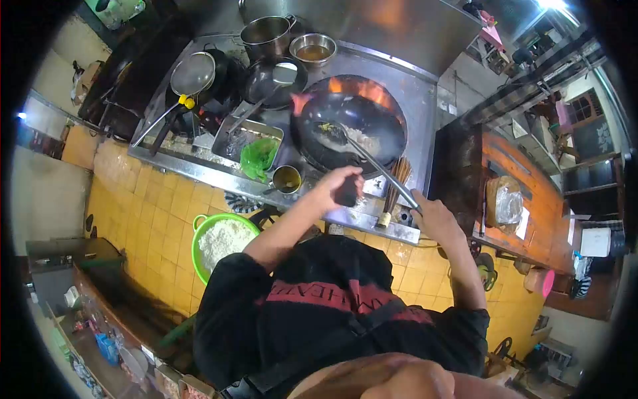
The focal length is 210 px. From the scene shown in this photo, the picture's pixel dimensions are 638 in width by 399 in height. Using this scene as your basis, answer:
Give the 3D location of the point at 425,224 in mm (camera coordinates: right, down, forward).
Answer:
(207, 50, 391)

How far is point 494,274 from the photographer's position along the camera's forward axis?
1.226 metres

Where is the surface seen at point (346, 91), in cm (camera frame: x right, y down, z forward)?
(8.2, -42.9, 72.0)

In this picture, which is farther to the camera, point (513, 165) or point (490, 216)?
point (513, 165)

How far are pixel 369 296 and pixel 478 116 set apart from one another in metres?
0.927

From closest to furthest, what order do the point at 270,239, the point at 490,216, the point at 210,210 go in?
the point at 270,239, the point at 490,216, the point at 210,210

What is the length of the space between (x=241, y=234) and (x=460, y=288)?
773mm

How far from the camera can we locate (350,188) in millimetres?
425

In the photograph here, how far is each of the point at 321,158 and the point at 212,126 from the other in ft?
1.500

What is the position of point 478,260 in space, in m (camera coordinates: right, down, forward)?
(1.255, 0.489, 1.290)

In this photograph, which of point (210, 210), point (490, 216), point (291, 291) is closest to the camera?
point (291, 291)

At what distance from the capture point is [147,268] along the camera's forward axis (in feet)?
4.054

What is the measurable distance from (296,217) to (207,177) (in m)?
0.497

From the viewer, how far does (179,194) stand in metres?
1.304

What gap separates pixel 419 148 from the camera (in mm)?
809

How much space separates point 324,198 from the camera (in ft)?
1.364

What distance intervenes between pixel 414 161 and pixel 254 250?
0.725 m

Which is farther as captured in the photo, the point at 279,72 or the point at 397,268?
the point at 397,268

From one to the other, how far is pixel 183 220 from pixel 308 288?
147.3cm

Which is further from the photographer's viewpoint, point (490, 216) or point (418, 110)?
point (418, 110)

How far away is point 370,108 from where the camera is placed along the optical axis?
730mm

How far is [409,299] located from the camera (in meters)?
1.379

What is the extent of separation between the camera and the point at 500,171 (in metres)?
0.682
